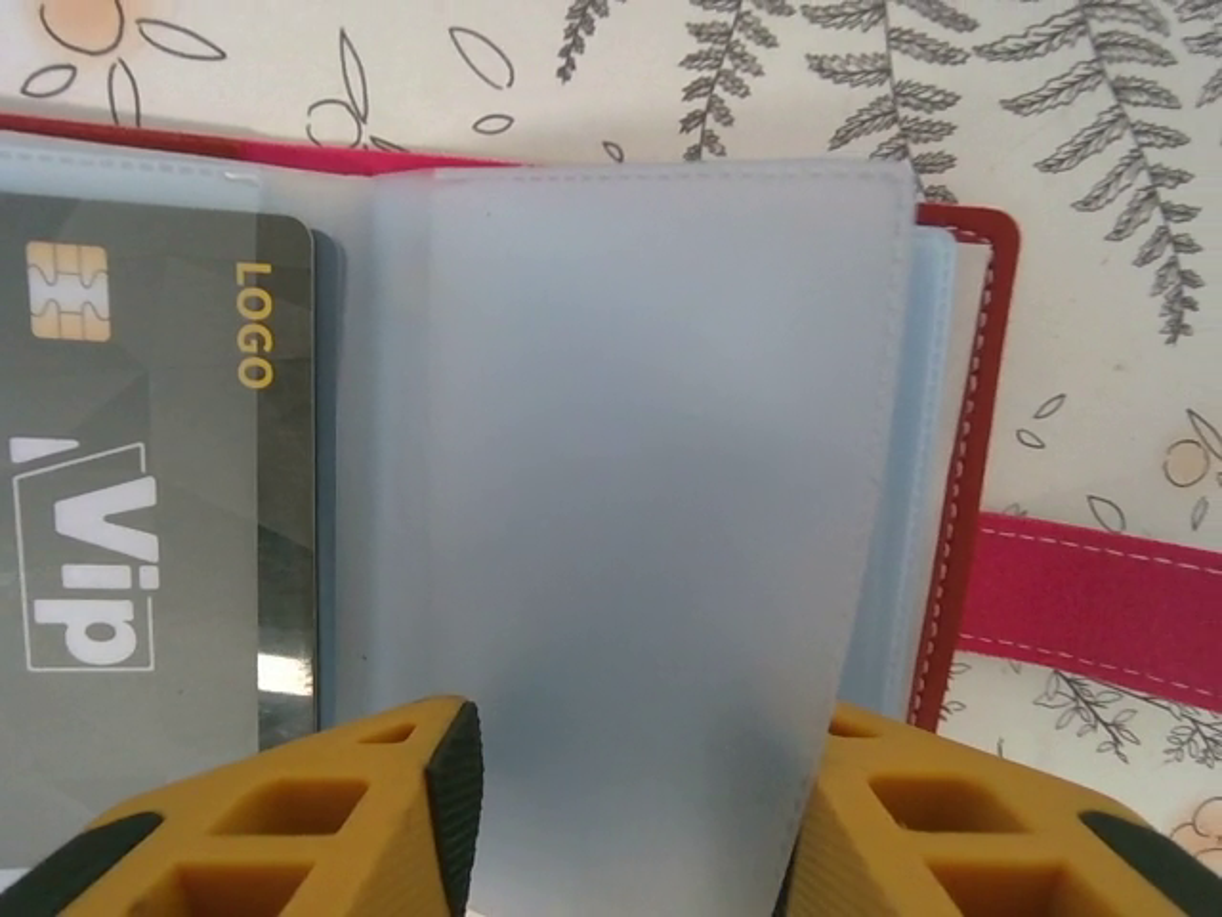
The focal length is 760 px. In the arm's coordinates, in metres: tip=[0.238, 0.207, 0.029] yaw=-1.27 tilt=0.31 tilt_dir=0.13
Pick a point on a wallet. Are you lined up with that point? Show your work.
Wallet: at (646, 438)
Spot straight below the gripper: (617, 731)
Gap right in the image ≈ 0.002 m
Gap up in the image ≈ 0.038 m
Image right, in the arm's axes = (cos(yaw), sin(yaw)) = (cos(-1.27), sin(-1.27)) = (0.296, -0.955)
Image up, in the arm's axes = (-sin(yaw), cos(yaw)) = (0.955, 0.296)
Move = gap right · image right + gap up · image up = 0.002 · (0.296, -0.955) + 0.038 · (0.955, 0.296) = (0.037, 0.009) m
Goal = tip + move = (0.238, 0.207) + (0.037, 0.009) = (0.275, 0.216) m
Distance to move = √(0.037² + 0.009²) = 0.038 m
Lined up (within 0.02 m)? 0.038 ≥ 0.02, so no
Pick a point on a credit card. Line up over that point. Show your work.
Credit card: at (159, 635)
Spot straight below the gripper: (617, 731)
Gap right in the image ≈ -0.059 m
Gap up in the image ≈ 0.011 m
Image right, in the arm's axes = (cos(yaw), sin(yaw)) = (cos(-1.27), sin(-1.27)) = (0.296, -0.955)
Image up, in the arm's axes = (-sin(yaw), cos(yaw)) = (0.955, 0.296)
Move = gap right · image right + gap up · image up = -0.059 · (0.296, -0.955) + 0.011 · (0.955, 0.296) = (-0.007, 0.060) m
Goal = tip + move = (0.238, 0.207) + (-0.007, 0.060) = (0.231, 0.267) m
Distance to move = √((-0.007)² + 0.060²) = 0.060 m
Already lined up (within 0.02 m)? 0.060 ≥ 0.02, so no
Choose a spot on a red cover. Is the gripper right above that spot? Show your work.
Red cover: at (974, 224)
Spot straight below the gripper: (617, 731)
Gap right in the image ≈ 0.051 m
Gap up in the image ≈ 0.064 m
Image right, in the arm's axes = (cos(yaw), sin(yaw)) = (cos(-1.27), sin(-1.27)) = (0.296, -0.955)
Image up, in the arm's axes = (-sin(yaw), cos(yaw)) = (0.955, 0.296)
Move = gap right · image right + gap up · image up = 0.051 · (0.296, -0.955) + 0.064 · (0.955, 0.296) = (0.076, -0.030) m
Goal = tip + move = (0.238, 0.207) + (0.076, -0.030) = (0.314, 0.177) m
Distance to move = √(0.076² + (-0.030)²) = 0.082 m
Lined up (within 0.02 m)? 0.082 ≥ 0.02, so no
